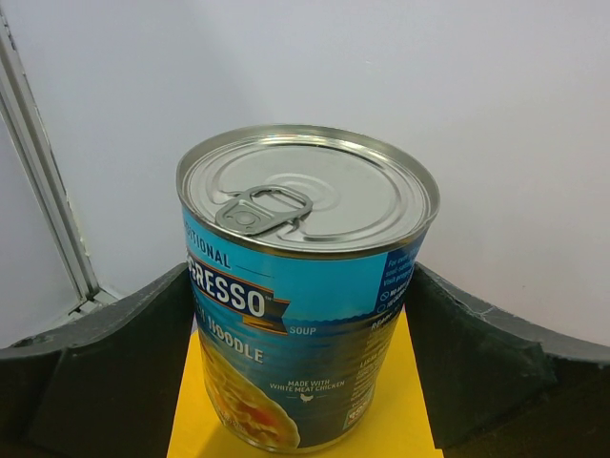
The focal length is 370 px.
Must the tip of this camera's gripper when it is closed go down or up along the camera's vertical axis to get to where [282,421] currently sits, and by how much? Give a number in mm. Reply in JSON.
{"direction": "down", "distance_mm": 52}

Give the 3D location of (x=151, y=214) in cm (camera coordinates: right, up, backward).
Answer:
(-21.3, 2.2, -51.5)

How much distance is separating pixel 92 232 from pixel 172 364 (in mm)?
600

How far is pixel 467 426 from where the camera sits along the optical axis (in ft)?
0.298

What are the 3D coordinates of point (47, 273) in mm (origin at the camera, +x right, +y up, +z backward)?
(-448, -75, -640)

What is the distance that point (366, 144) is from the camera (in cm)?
14.2

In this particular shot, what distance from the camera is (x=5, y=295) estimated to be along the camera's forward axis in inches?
23.07

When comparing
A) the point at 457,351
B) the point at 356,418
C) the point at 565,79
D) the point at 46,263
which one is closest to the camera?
the point at 457,351

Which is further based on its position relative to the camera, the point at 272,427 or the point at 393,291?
the point at 272,427

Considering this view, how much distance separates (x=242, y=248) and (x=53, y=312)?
745 mm

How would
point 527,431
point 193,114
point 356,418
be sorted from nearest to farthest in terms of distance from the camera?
point 527,431 → point 356,418 → point 193,114

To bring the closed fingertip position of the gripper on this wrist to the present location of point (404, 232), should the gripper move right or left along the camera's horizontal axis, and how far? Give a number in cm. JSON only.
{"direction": "right", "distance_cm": 2.8}

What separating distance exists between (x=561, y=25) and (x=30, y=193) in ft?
2.247

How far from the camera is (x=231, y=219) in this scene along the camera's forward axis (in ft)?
0.306

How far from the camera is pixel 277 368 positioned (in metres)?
0.114

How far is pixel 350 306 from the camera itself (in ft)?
0.330

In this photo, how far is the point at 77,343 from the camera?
0.238 feet

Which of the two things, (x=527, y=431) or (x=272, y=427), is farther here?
(x=272, y=427)

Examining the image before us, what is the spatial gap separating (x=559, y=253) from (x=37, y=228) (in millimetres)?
709

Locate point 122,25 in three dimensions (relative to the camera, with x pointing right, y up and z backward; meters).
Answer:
(-0.186, 0.209, -0.376)

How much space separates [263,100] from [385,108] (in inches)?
4.52

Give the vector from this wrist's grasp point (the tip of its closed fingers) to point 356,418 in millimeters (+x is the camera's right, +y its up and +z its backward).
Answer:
(24, -62, -5)

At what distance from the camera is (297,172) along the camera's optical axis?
122 mm

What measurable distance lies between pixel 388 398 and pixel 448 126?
0.648 ft

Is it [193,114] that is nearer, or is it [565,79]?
[565,79]

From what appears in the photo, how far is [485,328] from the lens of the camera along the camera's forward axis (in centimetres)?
8.3

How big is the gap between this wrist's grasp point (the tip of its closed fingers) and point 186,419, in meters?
0.086
